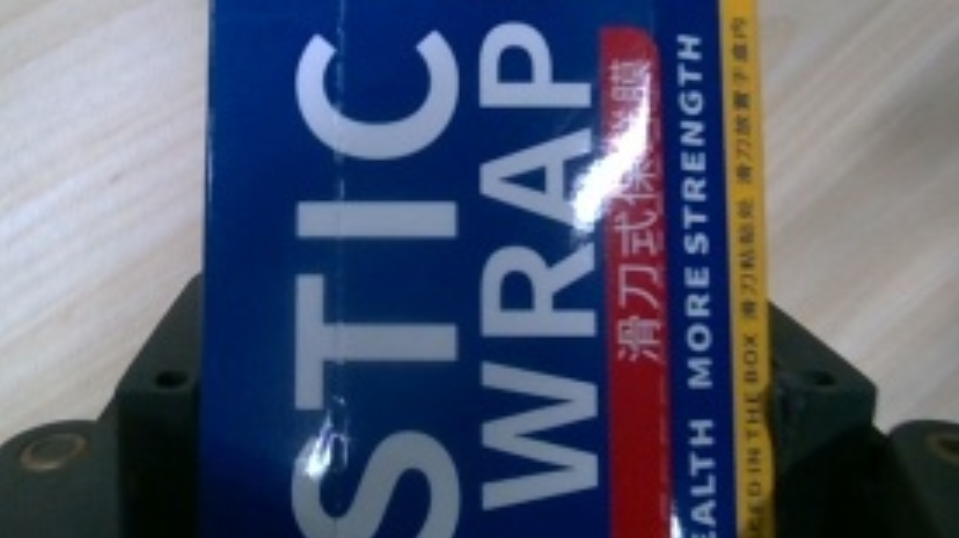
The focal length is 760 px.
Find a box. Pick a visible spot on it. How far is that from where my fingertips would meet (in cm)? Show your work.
Where the fingertips would meet: at (451, 307), depth ≈ 11.2 cm
Box: at (488, 511), depth ≈ 6.8 cm
Forward = object depth - fingertip depth = 6.8 - 11.2 = -4.4 cm
Right of the fingertips ≈ -0.1 cm
Down from the fingertips ≈ 1.6 cm
Straight-line distance = √(forward² + right² + down²) = √((-4.4)² + (-0.1)² + 1.6²) = 4.7 cm
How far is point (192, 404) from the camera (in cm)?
7.4
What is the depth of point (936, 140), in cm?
24.4
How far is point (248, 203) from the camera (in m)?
0.071
